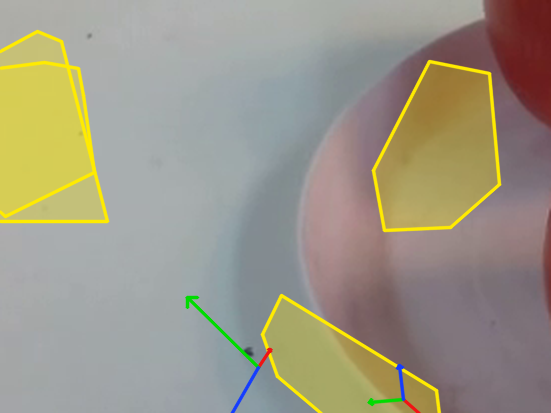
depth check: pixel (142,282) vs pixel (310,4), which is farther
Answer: pixel (310,4)
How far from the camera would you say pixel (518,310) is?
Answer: about 28.7 cm
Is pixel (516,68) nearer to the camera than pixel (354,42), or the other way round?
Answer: pixel (516,68)
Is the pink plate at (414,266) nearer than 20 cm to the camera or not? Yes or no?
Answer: no
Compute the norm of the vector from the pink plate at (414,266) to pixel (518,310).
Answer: about 2.9 cm
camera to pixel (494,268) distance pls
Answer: about 29.9 cm
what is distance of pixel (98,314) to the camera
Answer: about 30.7 cm
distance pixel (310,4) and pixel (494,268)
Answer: about 14.0 cm
